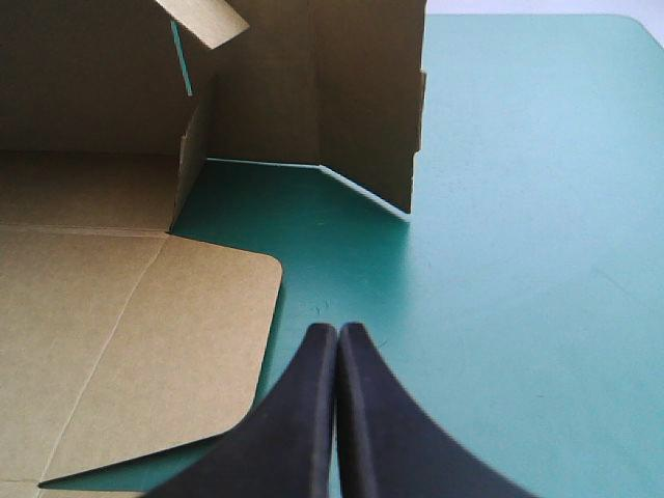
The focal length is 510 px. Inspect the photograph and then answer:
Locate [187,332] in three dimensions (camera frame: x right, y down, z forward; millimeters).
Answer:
(-87, 65, 312)

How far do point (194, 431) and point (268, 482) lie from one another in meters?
0.23

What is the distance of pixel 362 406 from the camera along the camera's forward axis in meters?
0.08

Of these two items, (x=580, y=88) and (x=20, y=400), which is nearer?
(x=20, y=400)

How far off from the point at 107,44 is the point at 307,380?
369 millimetres

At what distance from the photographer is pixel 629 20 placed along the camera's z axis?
656mm

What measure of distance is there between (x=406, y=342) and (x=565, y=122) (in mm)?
296

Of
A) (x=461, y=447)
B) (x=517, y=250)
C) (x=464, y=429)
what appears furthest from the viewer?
(x=517, y=250)

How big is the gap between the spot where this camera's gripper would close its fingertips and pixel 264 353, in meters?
0.19

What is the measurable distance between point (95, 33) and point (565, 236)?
1.214 ft

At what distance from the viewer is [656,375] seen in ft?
0.94

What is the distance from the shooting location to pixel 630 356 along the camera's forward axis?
0.975 ft

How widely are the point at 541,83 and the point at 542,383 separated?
360 millimetres

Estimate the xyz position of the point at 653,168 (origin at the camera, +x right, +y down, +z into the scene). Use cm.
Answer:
(26.6, -4.6, 42.7)

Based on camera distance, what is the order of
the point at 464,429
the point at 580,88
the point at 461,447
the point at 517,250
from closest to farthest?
the point at 461,447, the point at 464,429, the point at 517,250, the point at 580,88

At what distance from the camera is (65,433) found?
0.27 metres

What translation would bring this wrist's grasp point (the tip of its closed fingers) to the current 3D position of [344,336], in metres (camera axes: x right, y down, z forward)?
(0.002, -0.008, -0.013)

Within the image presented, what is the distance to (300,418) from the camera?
79 millimetres

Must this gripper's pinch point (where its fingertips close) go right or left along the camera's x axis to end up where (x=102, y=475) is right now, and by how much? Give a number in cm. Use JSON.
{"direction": "left", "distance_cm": 11.4}

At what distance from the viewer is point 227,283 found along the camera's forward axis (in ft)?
1.12

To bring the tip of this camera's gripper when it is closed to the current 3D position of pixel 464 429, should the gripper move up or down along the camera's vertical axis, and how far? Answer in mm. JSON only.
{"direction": "down", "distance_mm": 73}

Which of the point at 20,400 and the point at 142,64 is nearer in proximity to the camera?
the point at 20,400

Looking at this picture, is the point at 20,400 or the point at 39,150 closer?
the point at 20,400

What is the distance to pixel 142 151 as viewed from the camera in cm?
45.5

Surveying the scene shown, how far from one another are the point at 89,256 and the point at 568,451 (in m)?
0.32

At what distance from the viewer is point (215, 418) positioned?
27.2 cm

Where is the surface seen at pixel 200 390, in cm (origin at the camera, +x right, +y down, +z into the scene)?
(-7.2, 9.1, 28.3)
